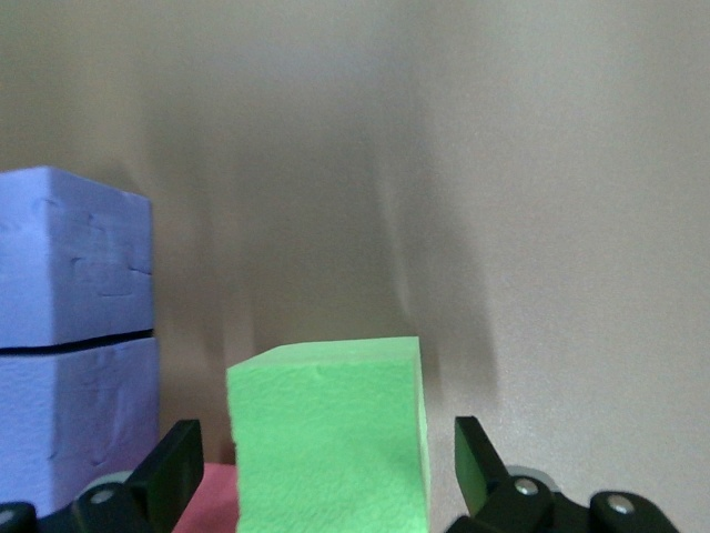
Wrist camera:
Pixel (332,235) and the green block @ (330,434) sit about 9.2 centimetres from each other.
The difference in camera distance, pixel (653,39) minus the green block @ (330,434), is 5.4 centimetres.
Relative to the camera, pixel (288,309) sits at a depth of 19.4 centimetres.
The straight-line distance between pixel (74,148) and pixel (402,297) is 17.7 centimetres.
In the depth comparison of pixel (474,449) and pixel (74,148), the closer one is pixel (474,449).
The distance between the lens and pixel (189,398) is 19.6 centimetres.
